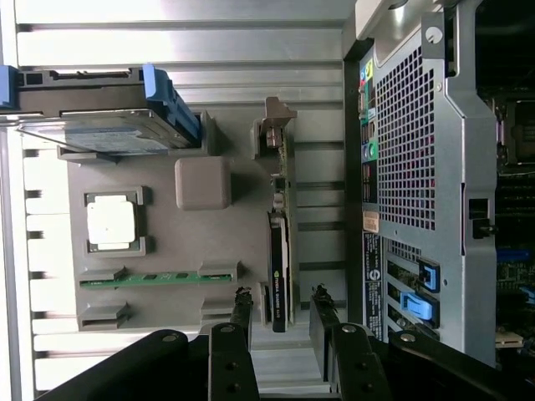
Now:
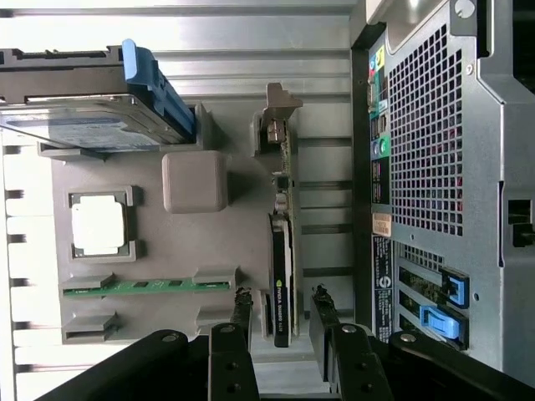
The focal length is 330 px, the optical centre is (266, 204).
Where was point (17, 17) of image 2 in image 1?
[36, 32]
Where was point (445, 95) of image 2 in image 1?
[421, 107]
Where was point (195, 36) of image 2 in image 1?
[198, 48]
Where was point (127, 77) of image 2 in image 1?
[147, 95]
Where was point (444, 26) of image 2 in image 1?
[420, 47]
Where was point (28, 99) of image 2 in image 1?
[62, 114]
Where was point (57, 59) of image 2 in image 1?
[87, 79]
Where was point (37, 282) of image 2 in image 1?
[54, 275]
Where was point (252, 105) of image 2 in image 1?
[252, 112]
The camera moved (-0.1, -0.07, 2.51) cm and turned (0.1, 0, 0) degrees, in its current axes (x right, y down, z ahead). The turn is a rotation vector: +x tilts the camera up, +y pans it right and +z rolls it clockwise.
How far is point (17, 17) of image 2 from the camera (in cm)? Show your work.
Same point in image 1: (36, 32)
Lens distortion: small
Without the rotation = (36, 32) rotated by (-0.1, 0, 0) degrees = (36, 33)
Parallax in x = 36 - 17 = 19 px
Pixels from centre = 36 - 266 = -230 px
Depth = (focal length × move right - pixels from centre × move ahead) / parallax = (330 × (-0.1) - (-230) × 2.51) / 19 = (-33 - (-577.3)) / 19 = 544.3 / 19 = 28.6 cm
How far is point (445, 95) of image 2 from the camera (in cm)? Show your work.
Same point in image 1: (421, 107)
Lens distortion: small
Without the rotation = (421, 107) rotated by (-0.1, 0, 0) degrees = (421, 108)
Parallax in x = 421 - 445 = -24 px
Pixels from centre = 421 - 266 = 155 px
Depth = (focal length × move right - pixels from centre × move ahead) / parallax = (330 × (-0.1) - 155 × 2.51) / (-24) = (-33 - 389.05) / (-24) = -422.05 / (-24) = 17.6 cm
